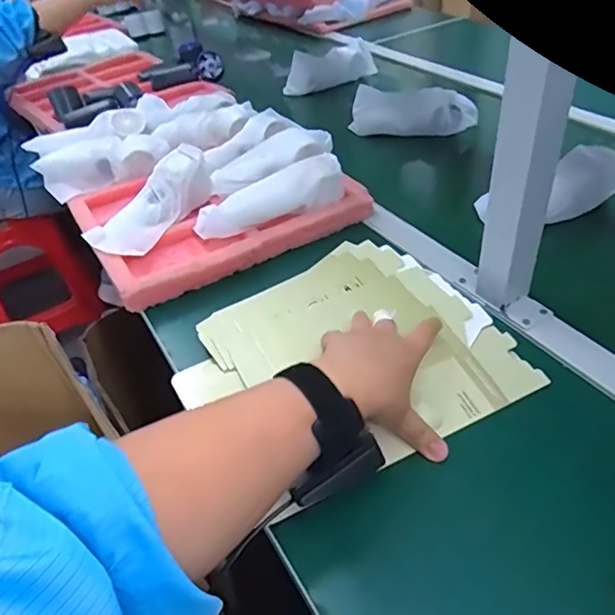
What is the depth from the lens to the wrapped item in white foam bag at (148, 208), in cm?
66.8
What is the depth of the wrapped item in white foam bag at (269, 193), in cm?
65.9
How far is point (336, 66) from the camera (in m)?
1.06
